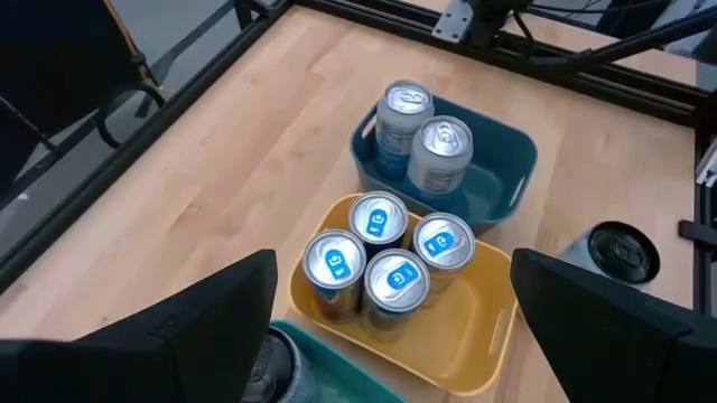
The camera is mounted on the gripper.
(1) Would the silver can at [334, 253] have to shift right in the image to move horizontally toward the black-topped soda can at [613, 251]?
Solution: yes
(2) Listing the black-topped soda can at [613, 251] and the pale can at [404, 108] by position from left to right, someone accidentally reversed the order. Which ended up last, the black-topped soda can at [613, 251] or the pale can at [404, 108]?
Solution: the pale can
